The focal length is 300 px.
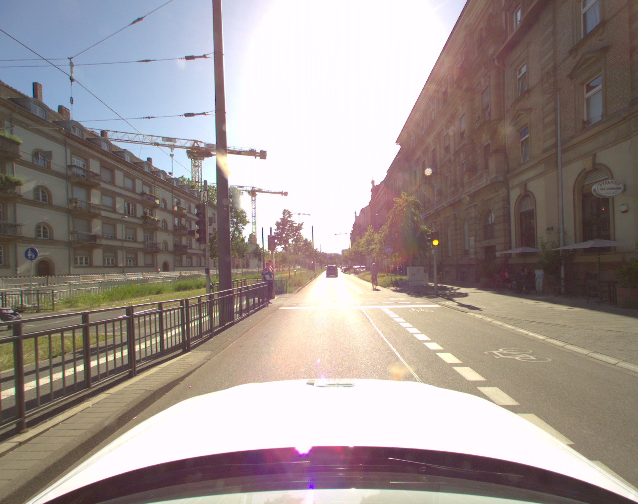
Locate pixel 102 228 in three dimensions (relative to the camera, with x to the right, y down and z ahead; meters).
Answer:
(-24.05, -2.51, 33.94)

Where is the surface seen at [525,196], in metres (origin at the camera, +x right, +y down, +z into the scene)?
(11.17, -2.92, 15.88)

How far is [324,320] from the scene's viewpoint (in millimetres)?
8304

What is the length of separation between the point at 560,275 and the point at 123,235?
42053mm

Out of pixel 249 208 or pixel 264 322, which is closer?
pixel 264 322

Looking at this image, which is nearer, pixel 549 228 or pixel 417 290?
pixel 549 228

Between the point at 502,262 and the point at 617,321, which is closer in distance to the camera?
the point at 617,321

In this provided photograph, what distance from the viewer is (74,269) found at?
29.8 m

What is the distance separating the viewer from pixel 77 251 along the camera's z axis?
99.9ft

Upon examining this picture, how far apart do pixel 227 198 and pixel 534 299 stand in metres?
11.5

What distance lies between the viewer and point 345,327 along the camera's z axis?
7.36 metres

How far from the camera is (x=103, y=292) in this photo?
56.7 feet

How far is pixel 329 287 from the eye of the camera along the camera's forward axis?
23.1 m

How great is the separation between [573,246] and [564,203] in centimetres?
305

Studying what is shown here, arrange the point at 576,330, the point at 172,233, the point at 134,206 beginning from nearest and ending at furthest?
the point at 576,330, the point at 134,206, the point at 172,233

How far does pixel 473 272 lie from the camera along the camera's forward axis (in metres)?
21.1

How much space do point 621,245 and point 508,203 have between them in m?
7.14

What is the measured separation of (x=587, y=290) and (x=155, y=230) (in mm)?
46400

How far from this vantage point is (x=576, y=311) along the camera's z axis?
27.3 ft

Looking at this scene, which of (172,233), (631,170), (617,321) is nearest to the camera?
(617,321)

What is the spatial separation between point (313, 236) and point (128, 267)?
32027 mm

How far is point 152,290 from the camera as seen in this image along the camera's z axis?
2077 centimetres

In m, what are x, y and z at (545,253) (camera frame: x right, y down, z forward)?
(10.12, 0.11, 12.98)
